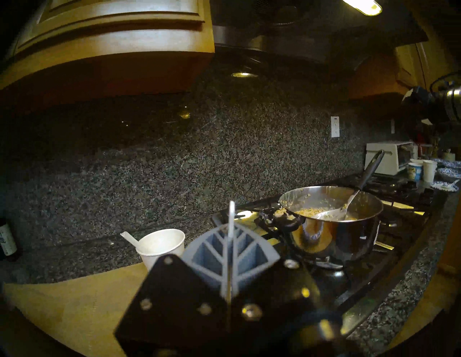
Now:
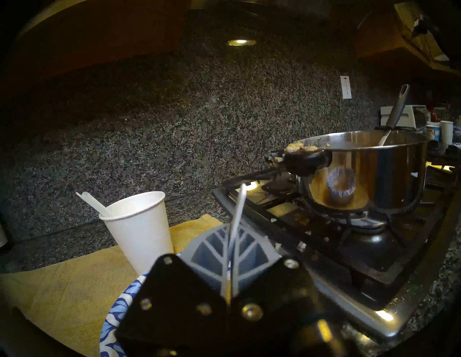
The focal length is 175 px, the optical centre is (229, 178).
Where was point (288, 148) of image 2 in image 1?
[275, 213]
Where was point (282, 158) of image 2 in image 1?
[271, 221]
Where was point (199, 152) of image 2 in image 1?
[202, 182]
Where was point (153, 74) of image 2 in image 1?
[168, 112]
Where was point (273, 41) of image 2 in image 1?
[274, 86]
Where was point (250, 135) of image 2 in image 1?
[247, 169]
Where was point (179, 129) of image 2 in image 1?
[187, 162]
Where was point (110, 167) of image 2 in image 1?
[123, 191]
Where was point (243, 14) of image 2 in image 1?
[250, 60]
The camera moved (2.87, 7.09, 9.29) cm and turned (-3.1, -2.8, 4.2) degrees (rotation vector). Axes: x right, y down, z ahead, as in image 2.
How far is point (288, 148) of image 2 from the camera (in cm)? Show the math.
Same point in image 1: (275, 213)
Lens distortion: small
With the camera's turn undone = (275, 213) rotated by (3.1, 2.8, -4.2) degrees = (286, 200)
Disparity in y = 200 - 148 = 52 px
Pixels from centre = 200 - 178 = 22 px
Depth = (focal length × move down - pixels from centre × move ahead) / disparity = (175 × 7.09 - 22 × 9.29) / 52 = (1240.75 - 204.38) / 52 = 1036.37 / 52 = 19.9 cm
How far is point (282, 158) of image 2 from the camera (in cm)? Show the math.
Same point in image 1: (271, 221)
Lens distortion: small
With the camera's turn undone = (271, 221) rotated by (3.1, 2.8, -4.2) degrees = (282, 208)
Disparity in y = 208 - 158 = 50 px
Pixels from centre = 208 - 178 = 30 px
Depth = (focal length × move down - pixels from centre × move ahead) / disparity = (175 × 7.09 - 30 × 9.29) / 50 = (1240.75 - 278.7) / 50 = 962.05 / 50 = 19.2 cm
